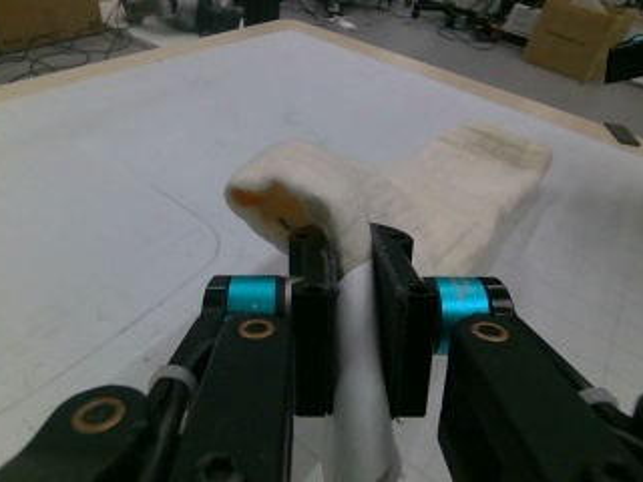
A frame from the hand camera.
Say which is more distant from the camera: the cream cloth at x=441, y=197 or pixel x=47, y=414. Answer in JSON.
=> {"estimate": "cream cloth at x=441, y=197"}
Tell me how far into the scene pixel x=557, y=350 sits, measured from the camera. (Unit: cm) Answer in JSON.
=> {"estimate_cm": 21.1}
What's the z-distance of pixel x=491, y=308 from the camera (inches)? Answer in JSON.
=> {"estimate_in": 3.1}
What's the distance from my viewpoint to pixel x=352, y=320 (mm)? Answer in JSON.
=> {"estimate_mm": 88}
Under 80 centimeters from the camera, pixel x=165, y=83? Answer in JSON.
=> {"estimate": true}
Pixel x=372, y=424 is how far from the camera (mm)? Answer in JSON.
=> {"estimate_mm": 76}
